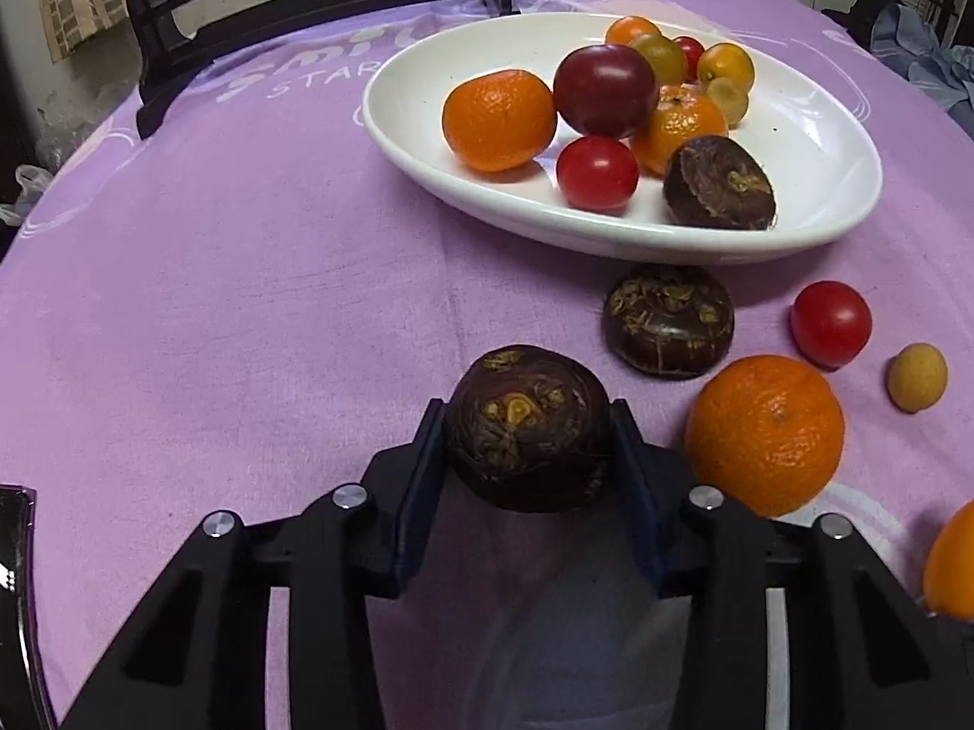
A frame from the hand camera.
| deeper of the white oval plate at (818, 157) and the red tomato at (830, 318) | white oval plate |
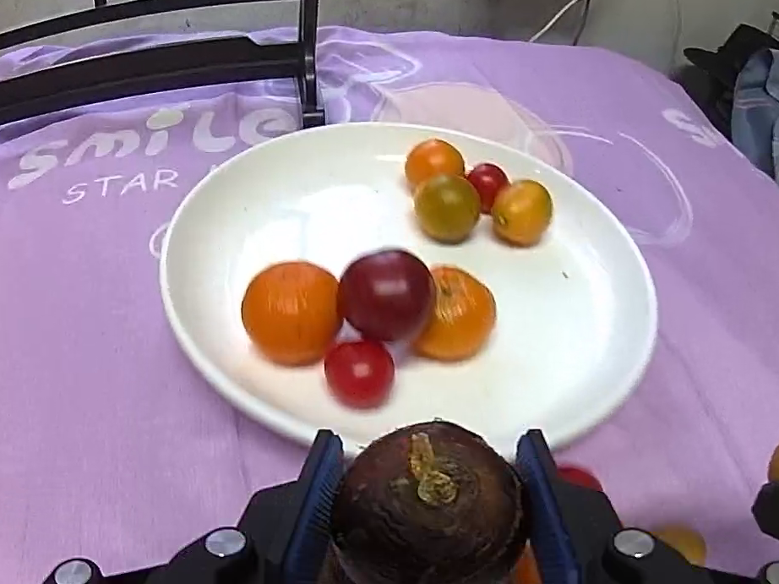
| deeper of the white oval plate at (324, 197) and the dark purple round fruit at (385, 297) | white oval plate |
